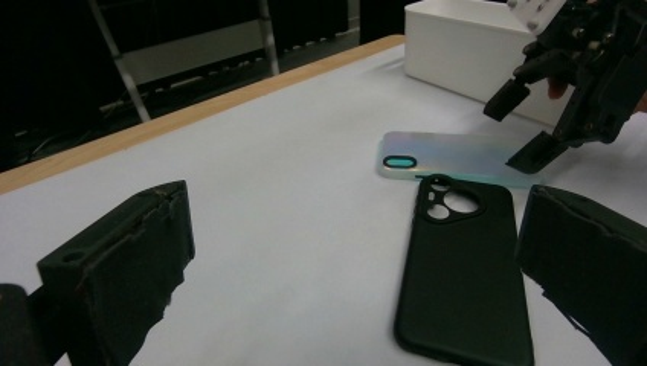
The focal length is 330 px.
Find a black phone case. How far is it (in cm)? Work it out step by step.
Pixel: (461, 316)
Edges: (407, 261), (522, 282)
Size in the image = √((522 - 407)² + (282 - 261)²) = 117 px
True size ≈ 7.5 cm
Distance = focal length · true size / size in the image = 330 · 7.5 / 117 = 21.2 cm
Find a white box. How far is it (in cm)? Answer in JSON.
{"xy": [467, 37], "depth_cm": 39.6}
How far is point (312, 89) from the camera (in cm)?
49.7
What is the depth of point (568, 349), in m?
0.192
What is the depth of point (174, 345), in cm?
21.0
